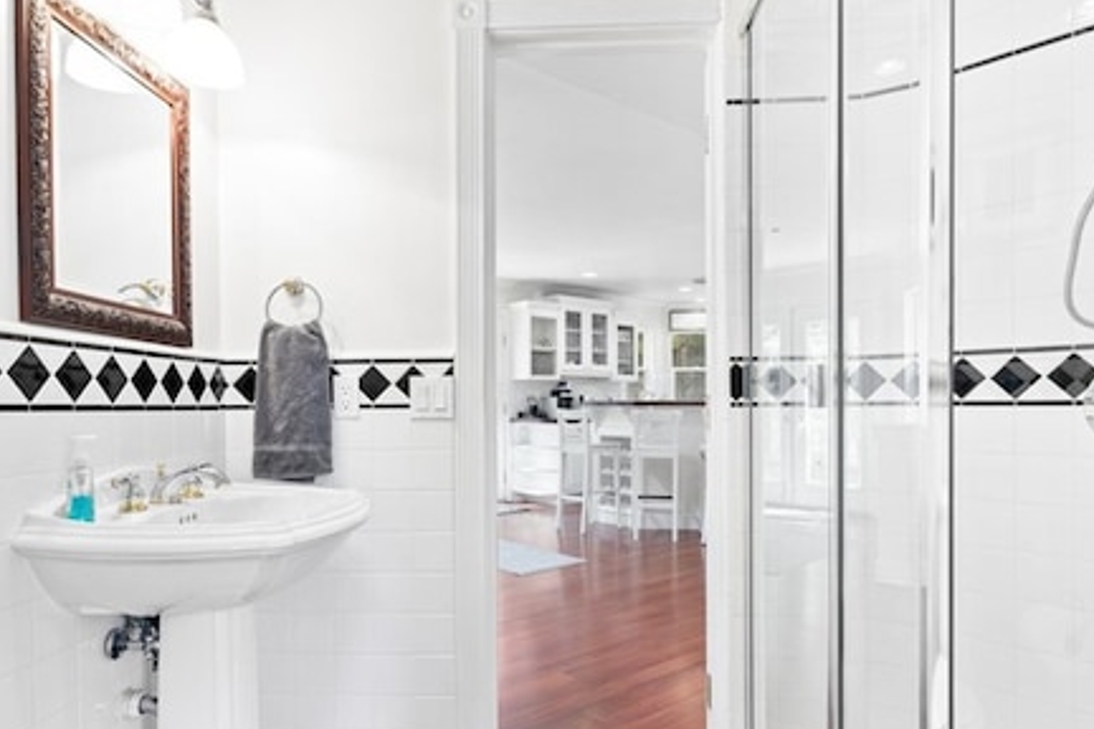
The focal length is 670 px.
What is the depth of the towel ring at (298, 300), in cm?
177.1
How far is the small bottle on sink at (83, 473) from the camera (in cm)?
123.5
